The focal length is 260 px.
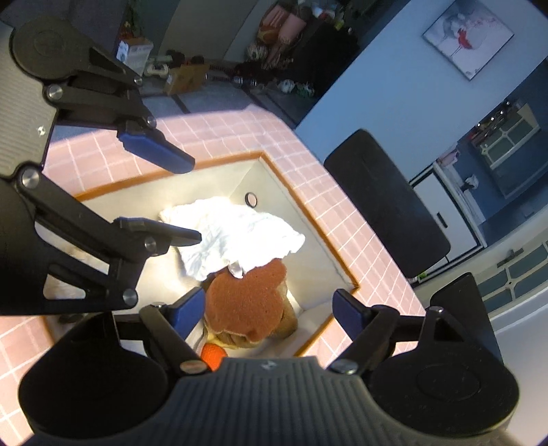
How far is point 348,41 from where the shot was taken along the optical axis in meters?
2.609

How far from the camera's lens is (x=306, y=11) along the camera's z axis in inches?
79.65

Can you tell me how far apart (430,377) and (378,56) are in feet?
6.448

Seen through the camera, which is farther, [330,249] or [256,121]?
[256,121]

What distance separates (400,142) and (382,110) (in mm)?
262

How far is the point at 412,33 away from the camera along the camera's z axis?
1193 millimetres

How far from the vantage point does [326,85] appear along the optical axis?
3054mm

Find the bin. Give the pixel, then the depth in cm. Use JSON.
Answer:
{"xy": [308, 219], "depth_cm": 31.7}

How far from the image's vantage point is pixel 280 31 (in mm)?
2144

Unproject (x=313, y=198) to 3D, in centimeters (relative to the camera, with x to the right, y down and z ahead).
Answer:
(8.5, -5.2, 54.7)

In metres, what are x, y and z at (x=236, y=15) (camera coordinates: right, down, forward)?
(-0.345, -1.928, 1.801)

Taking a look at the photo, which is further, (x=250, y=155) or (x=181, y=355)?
(x=250, y=155)

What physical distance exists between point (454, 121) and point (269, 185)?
1637 mm

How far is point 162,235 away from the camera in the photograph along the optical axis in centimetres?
11.1

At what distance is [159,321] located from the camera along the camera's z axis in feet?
0.264

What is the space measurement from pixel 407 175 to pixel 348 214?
4.406 ft

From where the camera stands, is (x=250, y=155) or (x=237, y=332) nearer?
(x=237, y=332)

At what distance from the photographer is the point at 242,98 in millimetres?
2155
